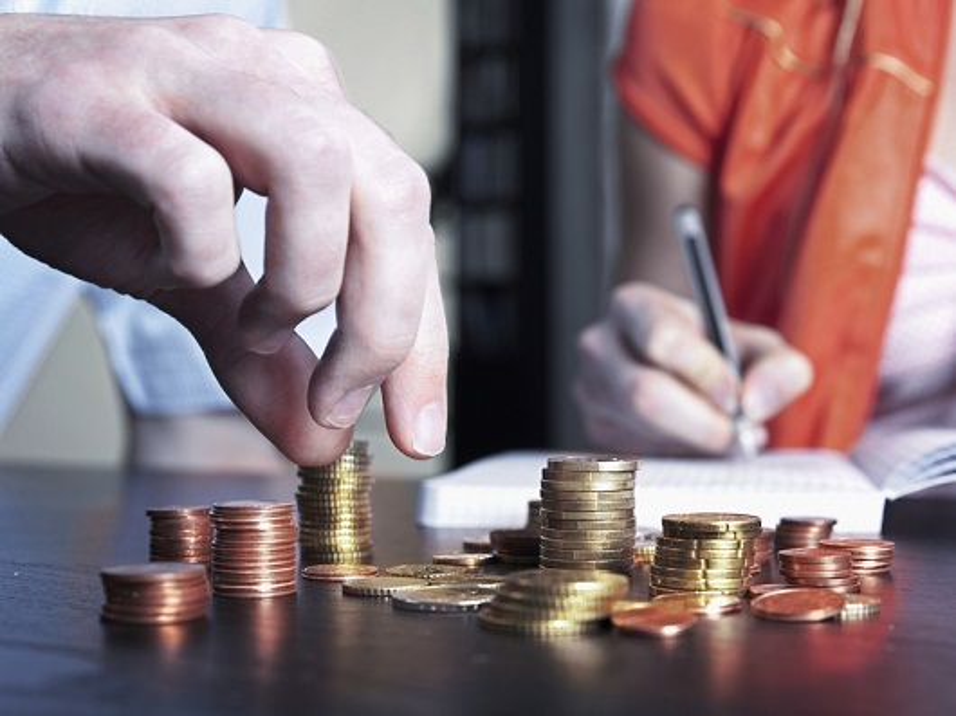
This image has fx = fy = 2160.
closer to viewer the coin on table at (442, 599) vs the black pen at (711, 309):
the coin on table
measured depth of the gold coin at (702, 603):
50.2 cm
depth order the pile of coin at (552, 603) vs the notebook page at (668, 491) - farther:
the notebook page
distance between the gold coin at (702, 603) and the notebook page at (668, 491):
18.6 cm
